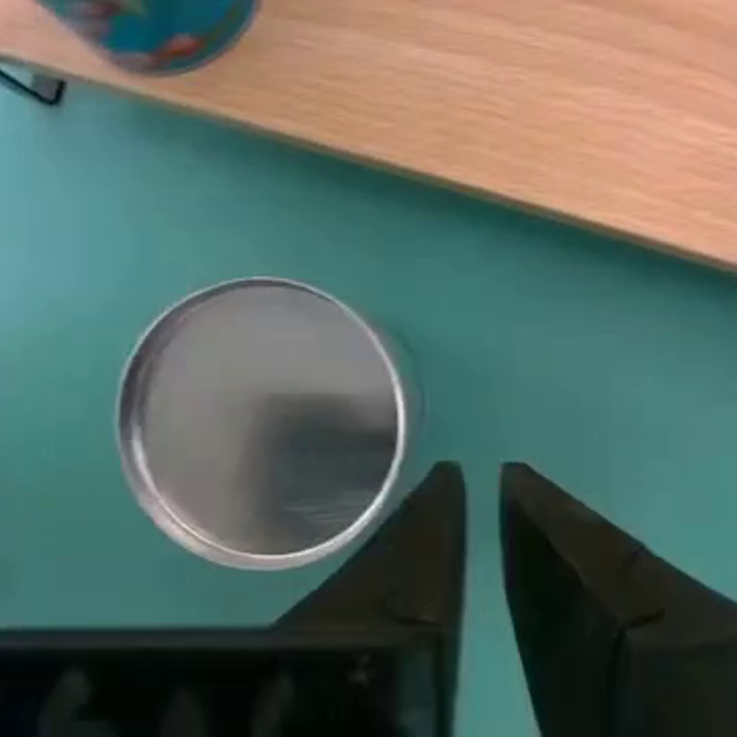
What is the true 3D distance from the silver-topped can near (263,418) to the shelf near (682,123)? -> 147 millimetres
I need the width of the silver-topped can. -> 66 millimetres
